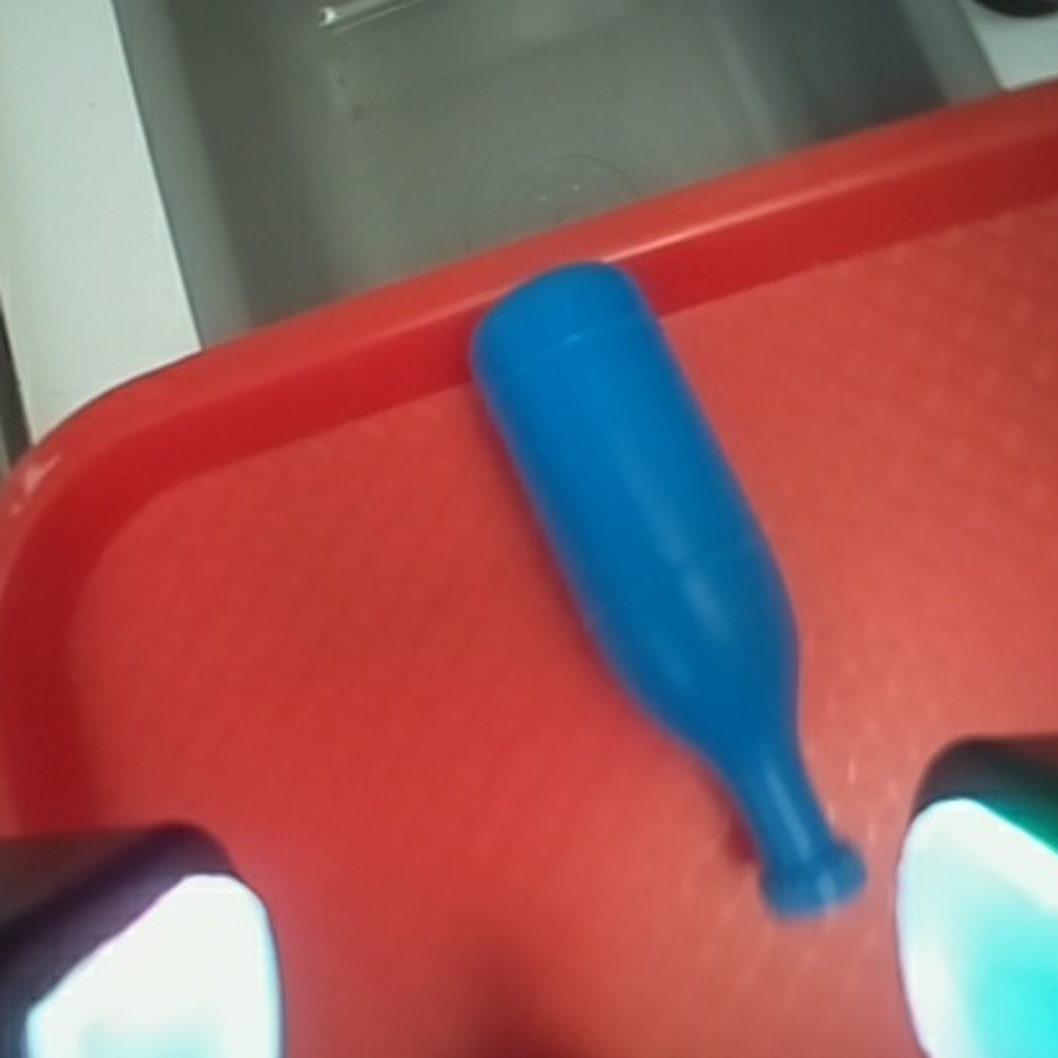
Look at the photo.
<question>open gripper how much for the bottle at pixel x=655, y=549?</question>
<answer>I'd estimate 3 cm.</answer>
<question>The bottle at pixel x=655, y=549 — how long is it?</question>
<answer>11 cm.</answer>
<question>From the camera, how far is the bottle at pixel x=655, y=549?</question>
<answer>Around 14 cm.</answer>
